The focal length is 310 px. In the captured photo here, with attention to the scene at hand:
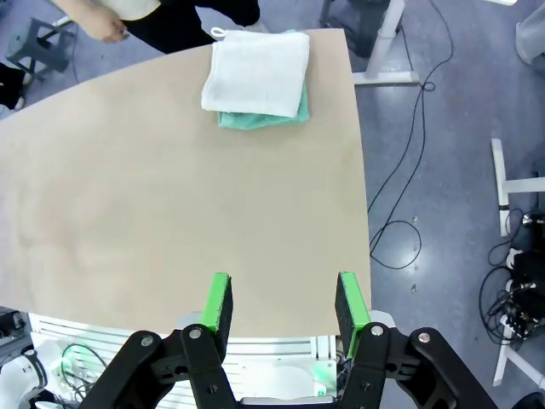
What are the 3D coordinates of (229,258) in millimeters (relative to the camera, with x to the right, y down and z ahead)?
(-85, 92, 573)

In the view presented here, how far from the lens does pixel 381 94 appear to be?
1.36 metres

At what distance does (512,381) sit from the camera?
1.27 m

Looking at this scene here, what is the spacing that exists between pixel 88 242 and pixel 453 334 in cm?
162.2

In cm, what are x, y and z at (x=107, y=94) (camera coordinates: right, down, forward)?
(-38.9, -27.0, 61.0)

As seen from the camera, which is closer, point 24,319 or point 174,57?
point 174,57

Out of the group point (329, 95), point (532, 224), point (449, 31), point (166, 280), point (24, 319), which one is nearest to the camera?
point (329, 95)

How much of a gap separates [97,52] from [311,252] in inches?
77.76

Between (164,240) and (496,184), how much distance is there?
150.9cm

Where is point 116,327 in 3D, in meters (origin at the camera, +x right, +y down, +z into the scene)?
(-0.366, 0.272, 0.611)

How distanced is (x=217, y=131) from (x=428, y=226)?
3.775 feet

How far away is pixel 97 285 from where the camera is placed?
61.7 centimetres

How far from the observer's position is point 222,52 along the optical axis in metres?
0.54

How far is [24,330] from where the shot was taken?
4.807ft

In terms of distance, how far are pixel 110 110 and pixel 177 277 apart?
1.328ft

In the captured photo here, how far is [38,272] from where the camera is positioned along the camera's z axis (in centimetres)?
64.7

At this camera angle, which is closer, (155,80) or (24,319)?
(155,80)

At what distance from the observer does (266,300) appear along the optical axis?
1.851 feet

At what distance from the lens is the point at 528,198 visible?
4.019 feet

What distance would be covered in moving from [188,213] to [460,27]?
1.73 meters

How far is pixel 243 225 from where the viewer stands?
1.864 ft

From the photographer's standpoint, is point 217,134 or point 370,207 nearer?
point 217,134

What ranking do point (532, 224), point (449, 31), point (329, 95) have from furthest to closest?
1. point (449, 31)
2. point (532, 224)
3. point (329, 95)
